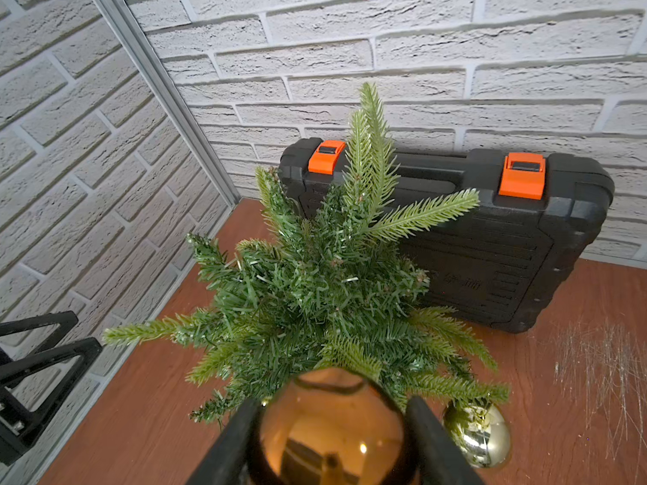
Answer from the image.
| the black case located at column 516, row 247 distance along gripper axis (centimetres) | 22.3 |
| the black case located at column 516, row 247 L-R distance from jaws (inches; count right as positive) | +7.8 |
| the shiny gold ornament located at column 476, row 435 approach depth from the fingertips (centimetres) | 8.9 |
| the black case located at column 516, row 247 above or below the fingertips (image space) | above |
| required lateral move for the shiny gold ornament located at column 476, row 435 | right |
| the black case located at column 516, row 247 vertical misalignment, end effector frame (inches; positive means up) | -2.0 |
